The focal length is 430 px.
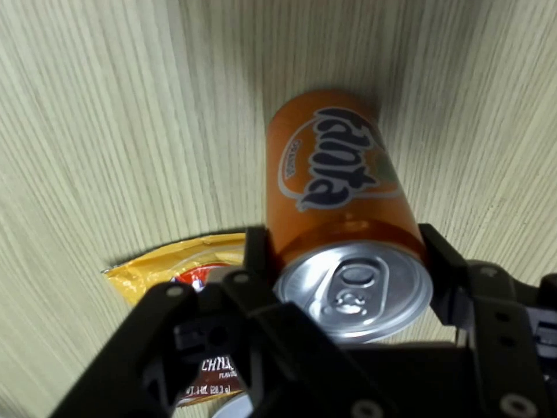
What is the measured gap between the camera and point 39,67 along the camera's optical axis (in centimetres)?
19.4

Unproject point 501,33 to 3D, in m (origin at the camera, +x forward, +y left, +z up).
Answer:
(0.191, -0.097, 0.077)

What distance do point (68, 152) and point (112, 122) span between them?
3.4 cm

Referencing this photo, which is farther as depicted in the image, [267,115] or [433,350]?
[267,115]

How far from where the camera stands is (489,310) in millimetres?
101

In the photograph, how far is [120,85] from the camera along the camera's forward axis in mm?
201

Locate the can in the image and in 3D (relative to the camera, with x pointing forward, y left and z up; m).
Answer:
[337,169], at (0.156, -0.021, 0.014)

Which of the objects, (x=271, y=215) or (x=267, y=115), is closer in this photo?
(x=271, y=215)

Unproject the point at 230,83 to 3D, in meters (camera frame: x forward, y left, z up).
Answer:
(0.202, 0.023, 0.060)

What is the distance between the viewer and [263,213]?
0.255m

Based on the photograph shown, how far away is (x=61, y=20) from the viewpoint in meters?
0.181

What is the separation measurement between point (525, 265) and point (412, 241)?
0.638ft

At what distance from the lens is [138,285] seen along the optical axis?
0.279 metres

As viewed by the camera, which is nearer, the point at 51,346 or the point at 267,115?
the point at 267,115

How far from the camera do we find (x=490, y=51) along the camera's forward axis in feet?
0.644

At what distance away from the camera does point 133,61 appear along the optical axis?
0.636 ft

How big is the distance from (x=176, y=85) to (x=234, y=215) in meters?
0.085

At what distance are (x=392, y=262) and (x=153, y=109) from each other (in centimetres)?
13.9
